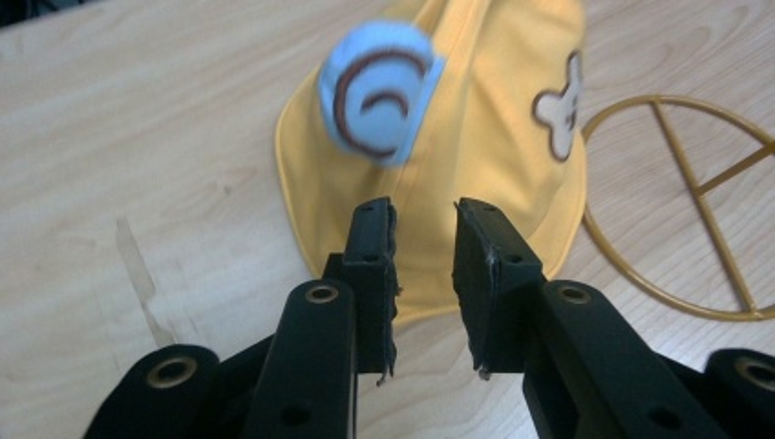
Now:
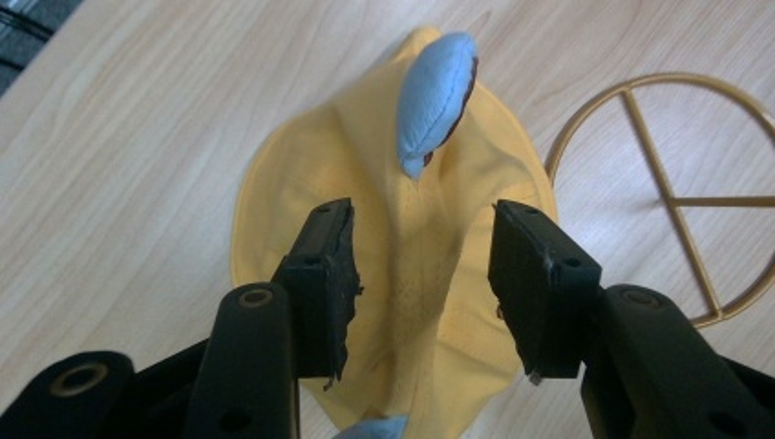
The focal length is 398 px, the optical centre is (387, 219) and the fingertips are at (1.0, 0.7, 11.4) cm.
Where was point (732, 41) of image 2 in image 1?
[756, 91]
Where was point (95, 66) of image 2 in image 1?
out of view
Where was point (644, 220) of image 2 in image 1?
[668, 203]
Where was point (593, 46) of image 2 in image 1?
[629, 69]
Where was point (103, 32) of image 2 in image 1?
out of view
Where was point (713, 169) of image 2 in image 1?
[737, 181]
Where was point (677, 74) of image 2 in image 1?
[703, 102]
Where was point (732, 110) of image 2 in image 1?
[751, 142]
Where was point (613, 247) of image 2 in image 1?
[635, 218]
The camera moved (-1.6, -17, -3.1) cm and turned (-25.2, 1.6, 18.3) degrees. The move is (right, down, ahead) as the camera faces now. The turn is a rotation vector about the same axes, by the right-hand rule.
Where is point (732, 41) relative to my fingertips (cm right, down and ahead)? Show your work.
Same point in image 1: (756, 91)
Lens distortion: small
With the camera's turn undone = (756, 91) rotated by (25.2, -1.6, -18.3) degrees = (763, -313)
Shift in y = -313 - 41 = -354 px
Pixels from centre = -313 - 219 = -532 px
Depth = (focal length · move down - pixels from centre · move ahead) / shift = (398 · (-17) - (-532) · (-3.1)) / (-354) = (-6766 - 1649.2) / (-354) = -8415.2 / (-354) = 23.8 cm
Right of the camera ≈ 20.8 cm
Down from the camera ≈ -10.8 cm
From the fingertips = (right, down, depth) - fingertips = (20.8, -10.8, 23.8) - (1.0, 0.7, 11.4) = (19.8, -11.5, 12.4) cm
Between the fingers? no
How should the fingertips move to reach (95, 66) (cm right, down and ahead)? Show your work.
Same point in image 1: out of view, so can't triangulate
Depth ≈ 24.3 cm
Right of the camera ≈ -18.0 cm
Down from the camera ≈ -9.5 cm
From the fingertips = (right, down, depth) - fingertips = (-18.0, -9.5, 24.3) - (1.0, 0.7, 11.4) = (-19.0, -10.2, 12.9) cm
Between the fingers? no
